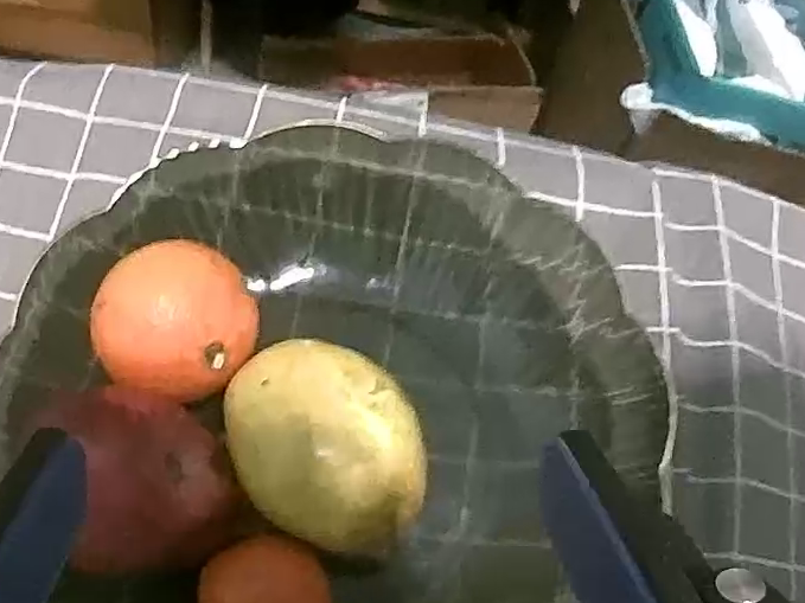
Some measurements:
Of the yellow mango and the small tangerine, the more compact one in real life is the small tangerine.
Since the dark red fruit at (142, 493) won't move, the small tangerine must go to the left in the image to meet it.
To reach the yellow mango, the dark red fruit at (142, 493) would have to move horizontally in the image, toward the right.
